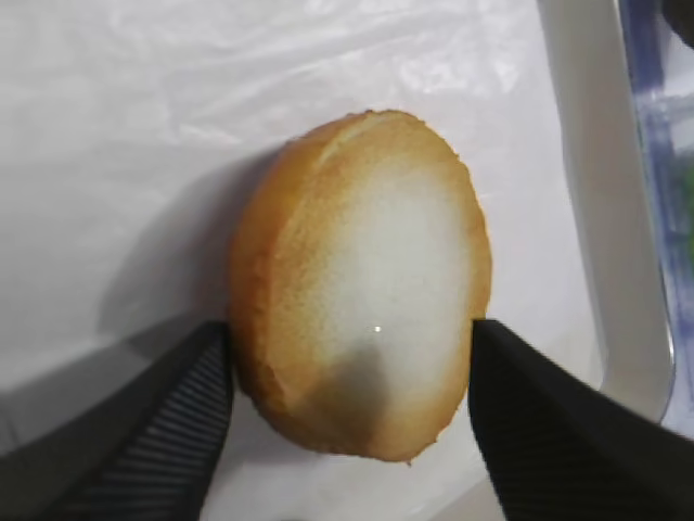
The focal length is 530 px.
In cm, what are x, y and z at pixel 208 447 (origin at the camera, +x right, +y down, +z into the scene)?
(-2.7, 4.1, 10.4)

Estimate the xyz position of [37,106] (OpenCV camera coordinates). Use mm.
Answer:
(-73, -30, 126)

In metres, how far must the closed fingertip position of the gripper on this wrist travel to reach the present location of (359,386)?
0.02

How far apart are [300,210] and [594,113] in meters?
0.14

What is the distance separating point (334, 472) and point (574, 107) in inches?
6.35

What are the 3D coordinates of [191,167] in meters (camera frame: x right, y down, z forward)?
(-0.043, -0.018, 0.144)

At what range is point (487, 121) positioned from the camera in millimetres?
193

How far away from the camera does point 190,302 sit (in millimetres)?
147

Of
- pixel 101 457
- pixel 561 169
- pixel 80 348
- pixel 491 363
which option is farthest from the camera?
pixel 561 169

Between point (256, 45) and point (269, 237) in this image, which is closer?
point (269, 237)

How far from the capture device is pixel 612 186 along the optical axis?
21.2 centimetres

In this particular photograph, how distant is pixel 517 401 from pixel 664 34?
227 mm

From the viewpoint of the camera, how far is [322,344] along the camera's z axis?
0.13m

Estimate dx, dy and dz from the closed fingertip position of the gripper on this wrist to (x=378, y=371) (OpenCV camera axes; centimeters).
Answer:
(0.7, 0.8, 1.8)

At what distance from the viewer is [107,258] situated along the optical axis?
0.14m

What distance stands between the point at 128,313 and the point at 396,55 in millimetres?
112

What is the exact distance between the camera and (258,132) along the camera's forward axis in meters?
0.15

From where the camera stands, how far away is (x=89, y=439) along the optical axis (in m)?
0.07

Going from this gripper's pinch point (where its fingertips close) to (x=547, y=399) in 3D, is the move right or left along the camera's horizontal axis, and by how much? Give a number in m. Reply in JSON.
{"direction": "right", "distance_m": 0.029}

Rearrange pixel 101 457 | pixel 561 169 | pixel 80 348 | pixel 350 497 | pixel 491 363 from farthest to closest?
pixel 561 169 > pixel 350 497 > pixel 80 348 > pixel 491 363 > pixel 101 457

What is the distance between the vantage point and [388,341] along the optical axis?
141mm

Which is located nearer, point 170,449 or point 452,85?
point 170,449

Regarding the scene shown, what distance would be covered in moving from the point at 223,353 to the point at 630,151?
17.2 centimetres

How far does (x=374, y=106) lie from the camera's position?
17.0 centimetres

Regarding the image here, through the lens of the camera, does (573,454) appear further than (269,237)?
No

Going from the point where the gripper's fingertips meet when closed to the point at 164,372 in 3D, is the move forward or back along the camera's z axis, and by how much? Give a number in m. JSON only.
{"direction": "back", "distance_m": 0.029}

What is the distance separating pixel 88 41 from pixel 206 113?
3.2 cm
